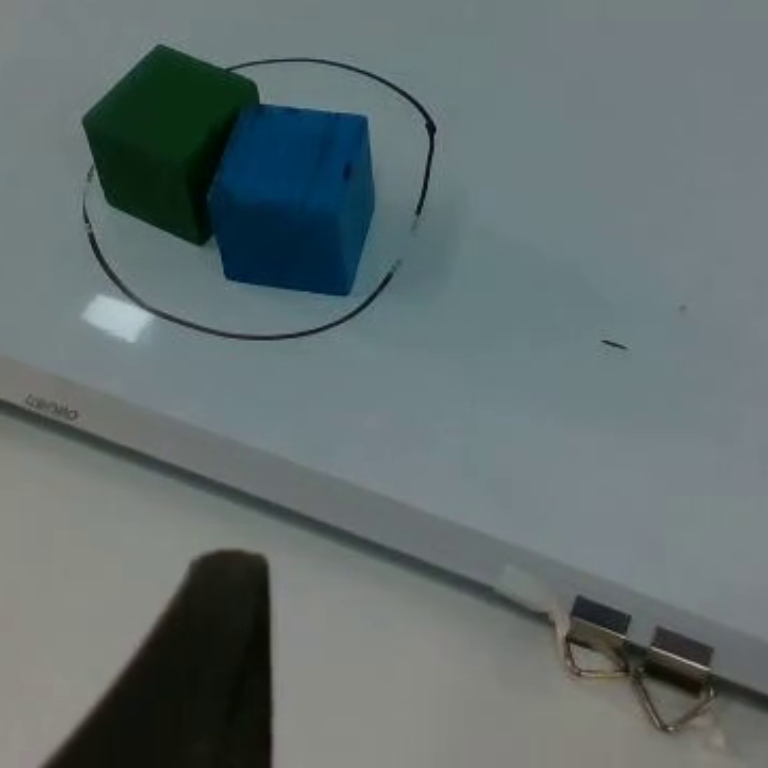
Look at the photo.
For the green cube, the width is 5.4 cm.
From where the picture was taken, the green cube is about 48.3 cm away.
